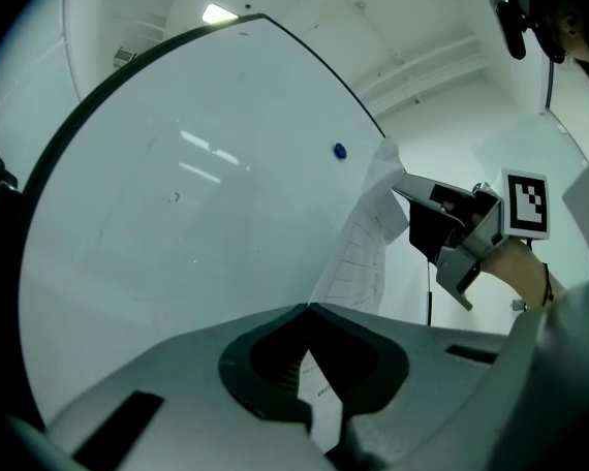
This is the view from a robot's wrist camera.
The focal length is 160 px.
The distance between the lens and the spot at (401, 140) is 158.1cm.
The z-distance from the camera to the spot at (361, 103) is 41.0cm.
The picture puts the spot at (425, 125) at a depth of 134.2cm.
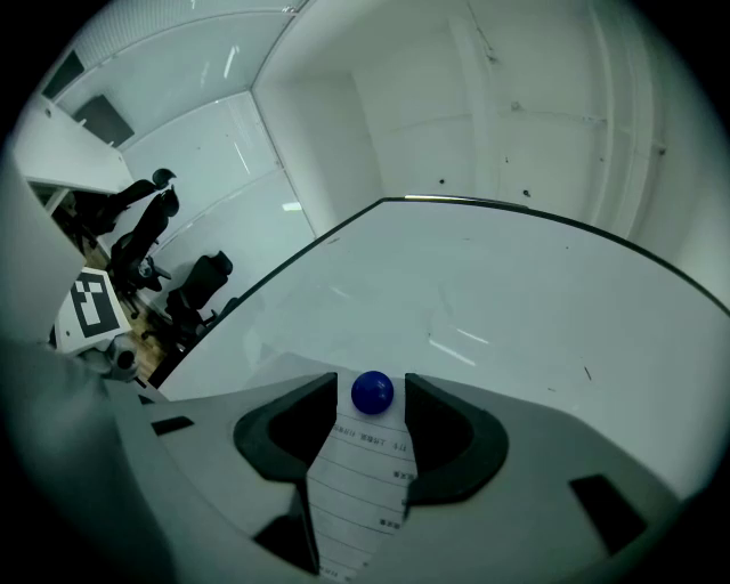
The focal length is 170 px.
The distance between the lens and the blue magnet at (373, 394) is 10.2cm.
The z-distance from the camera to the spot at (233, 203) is 168.9cm.
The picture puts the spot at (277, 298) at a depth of 23.8cm.
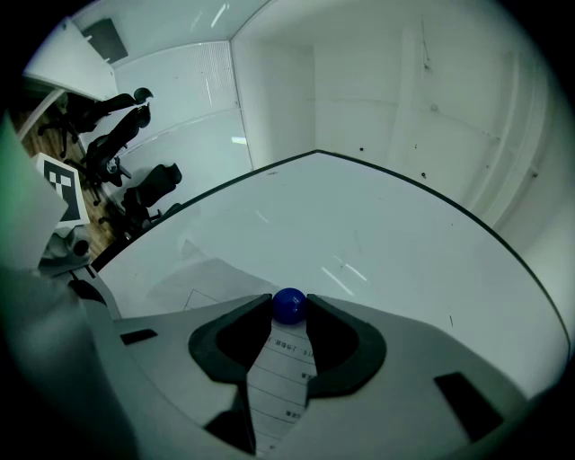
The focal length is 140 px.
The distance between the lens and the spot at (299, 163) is 33.9cm.
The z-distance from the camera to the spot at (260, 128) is 211.2cm.
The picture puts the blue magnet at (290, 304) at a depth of 9.8cm.
